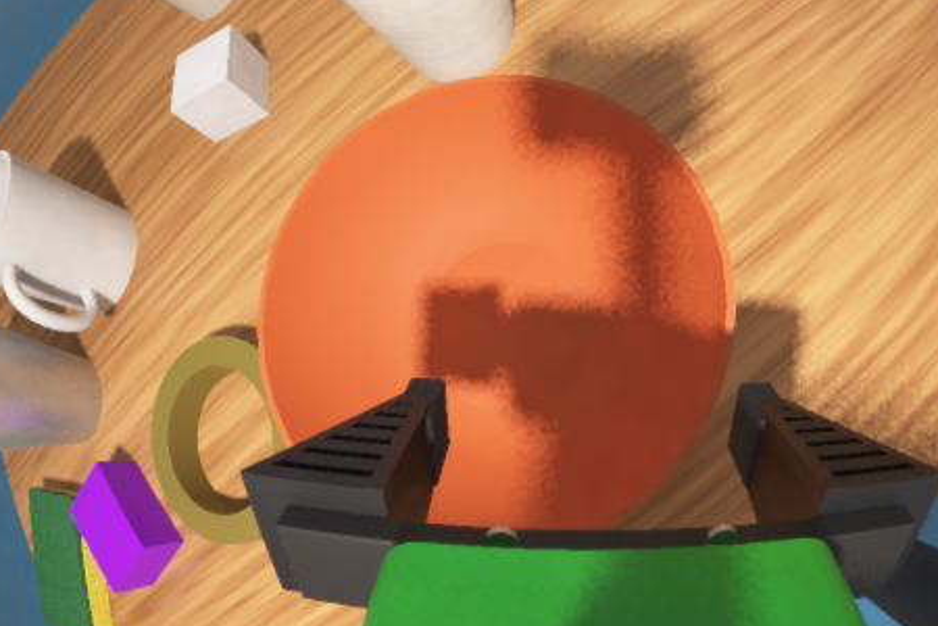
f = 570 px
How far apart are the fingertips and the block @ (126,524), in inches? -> 11.0 inches in a straight line.
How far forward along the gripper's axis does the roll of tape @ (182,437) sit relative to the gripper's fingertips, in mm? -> 96 millimeters along the approach axis.
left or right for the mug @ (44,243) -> I'd say left.
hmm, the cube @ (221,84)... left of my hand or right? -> Left!
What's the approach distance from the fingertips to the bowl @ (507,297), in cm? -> Roughly 12.0 centimeters ahead of the tips.
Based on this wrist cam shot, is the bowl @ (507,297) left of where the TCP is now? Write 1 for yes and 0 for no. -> 1
